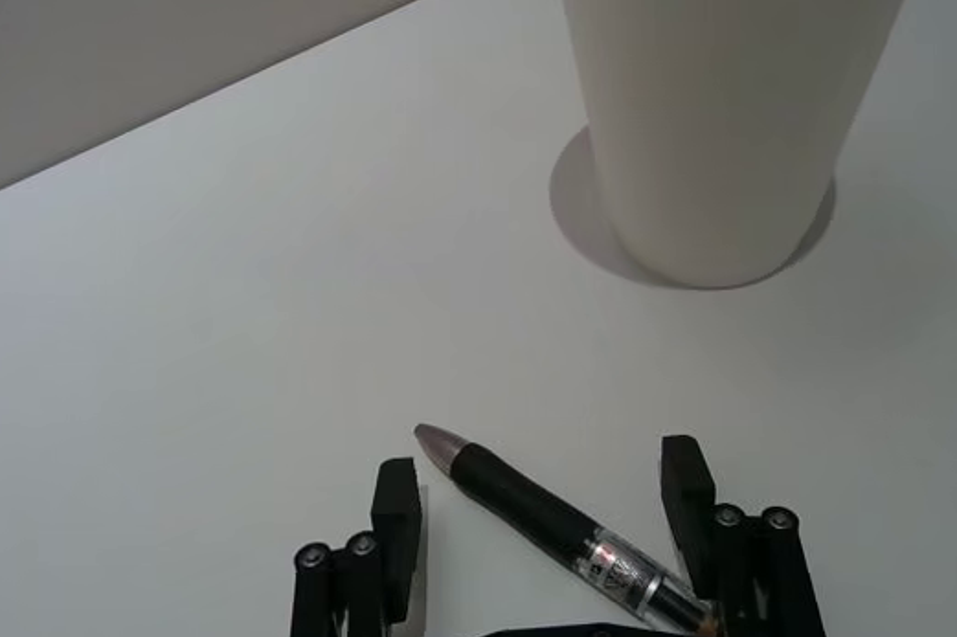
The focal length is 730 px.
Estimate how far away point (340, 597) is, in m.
0.146
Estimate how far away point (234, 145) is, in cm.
29.6
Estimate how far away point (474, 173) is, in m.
0.272
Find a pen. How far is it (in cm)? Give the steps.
Location: (520, 496)
Endpoints: (547, 553), (577, 509)
Size in pixels = sqrt((577 - 547)^2 + (553 - 509)^2) = 53 px
Real size ≈ 1.2 cm
Distance = focal length * real size / size in pixels = 730 * 1.2 / 53 = 16.5 cm
